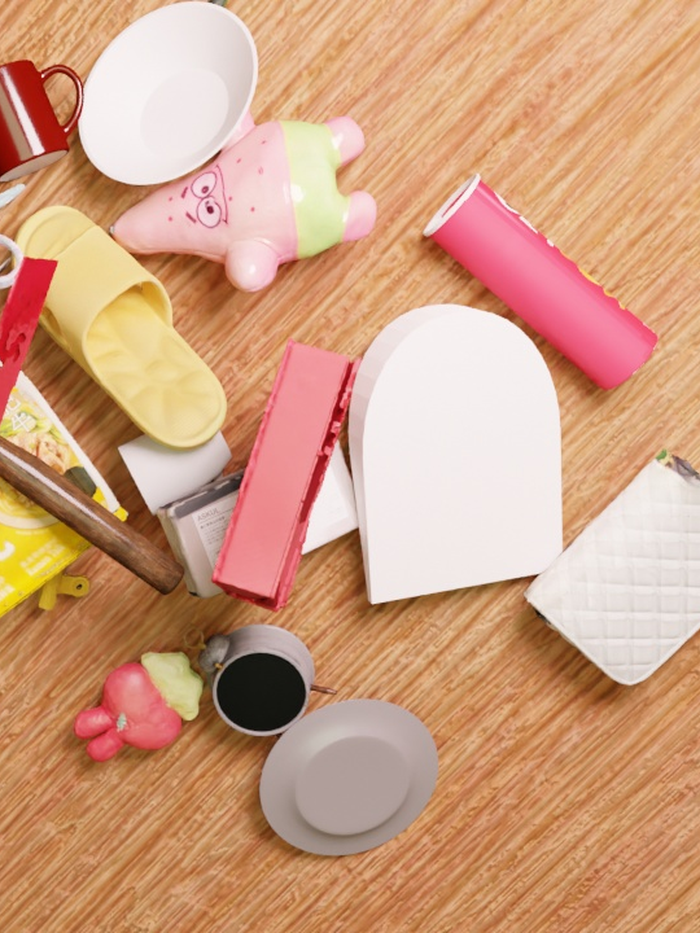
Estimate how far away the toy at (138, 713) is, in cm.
114.7
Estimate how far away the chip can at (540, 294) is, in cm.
107.2
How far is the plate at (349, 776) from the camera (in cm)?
114.6
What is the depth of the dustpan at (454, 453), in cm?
110.0
